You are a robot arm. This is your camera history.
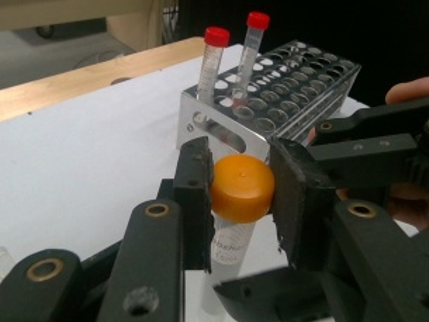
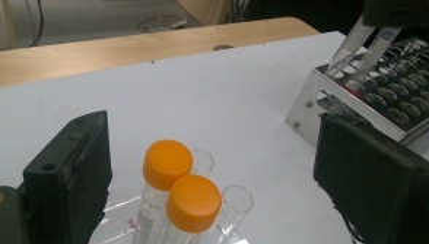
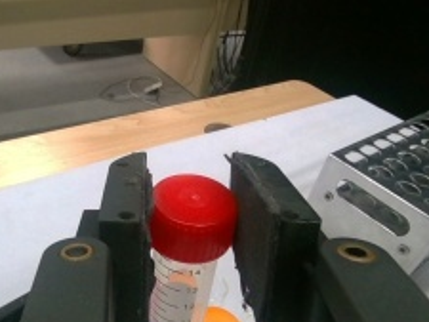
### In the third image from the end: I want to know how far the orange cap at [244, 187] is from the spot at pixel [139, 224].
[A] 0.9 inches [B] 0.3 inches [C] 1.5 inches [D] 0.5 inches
C

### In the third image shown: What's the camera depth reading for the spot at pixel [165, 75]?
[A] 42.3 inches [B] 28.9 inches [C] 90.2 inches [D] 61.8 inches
C

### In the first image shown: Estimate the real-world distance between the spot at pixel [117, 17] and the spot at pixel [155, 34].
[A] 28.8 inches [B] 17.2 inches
B

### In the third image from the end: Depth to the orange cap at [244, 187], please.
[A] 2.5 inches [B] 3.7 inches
B

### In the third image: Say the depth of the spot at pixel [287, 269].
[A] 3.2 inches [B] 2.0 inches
A

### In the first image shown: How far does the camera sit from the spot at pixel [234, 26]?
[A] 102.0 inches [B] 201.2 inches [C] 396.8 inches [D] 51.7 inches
D

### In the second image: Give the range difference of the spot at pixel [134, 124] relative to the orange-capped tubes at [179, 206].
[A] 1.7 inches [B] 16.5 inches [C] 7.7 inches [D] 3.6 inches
C

